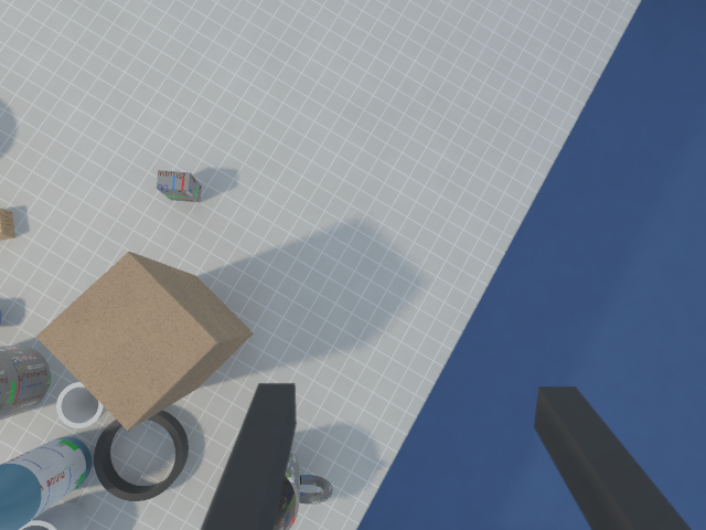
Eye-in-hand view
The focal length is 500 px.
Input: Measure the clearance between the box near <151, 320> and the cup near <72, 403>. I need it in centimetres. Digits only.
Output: 6
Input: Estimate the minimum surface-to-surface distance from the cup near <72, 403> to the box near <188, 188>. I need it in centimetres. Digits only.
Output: 21
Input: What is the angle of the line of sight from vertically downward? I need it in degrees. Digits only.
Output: 8
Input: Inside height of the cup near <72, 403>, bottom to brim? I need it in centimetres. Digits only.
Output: 5
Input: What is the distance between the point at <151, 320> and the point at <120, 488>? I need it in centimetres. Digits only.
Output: 28
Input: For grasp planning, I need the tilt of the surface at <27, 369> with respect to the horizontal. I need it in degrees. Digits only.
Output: 90
